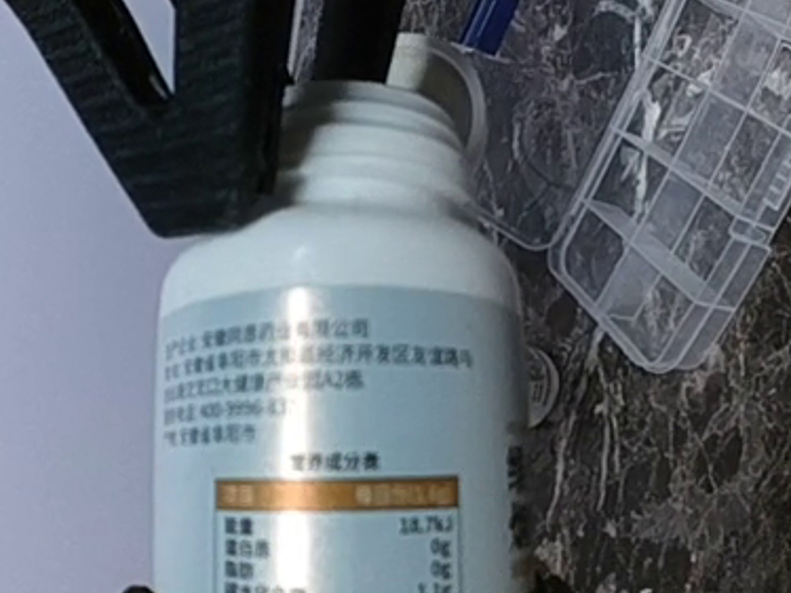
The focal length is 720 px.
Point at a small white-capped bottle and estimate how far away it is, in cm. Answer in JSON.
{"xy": [344, 591], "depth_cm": 6.4}
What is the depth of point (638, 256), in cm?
21.8
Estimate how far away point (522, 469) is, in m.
0.08
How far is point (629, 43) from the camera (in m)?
0.24
